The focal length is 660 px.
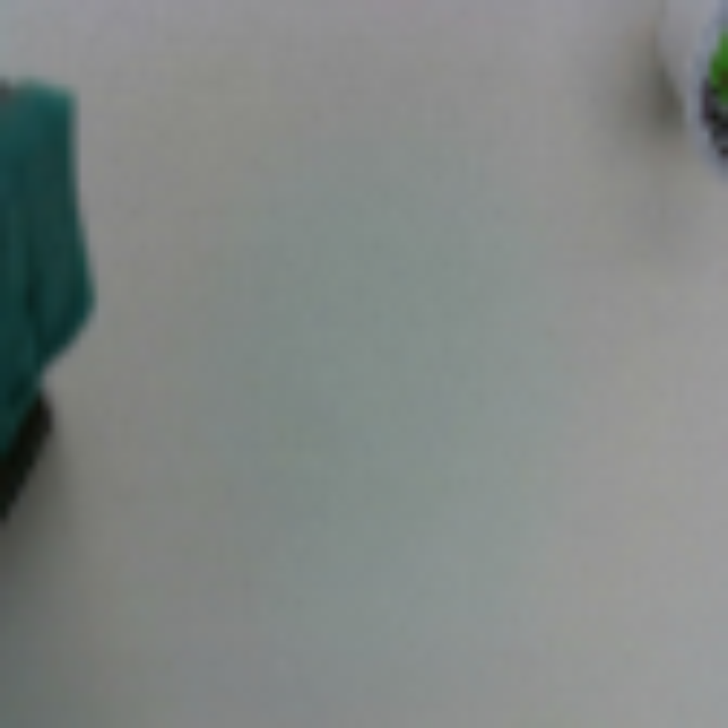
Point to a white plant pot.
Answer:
[697, 47]

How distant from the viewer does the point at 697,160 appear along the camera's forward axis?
1.282 ft
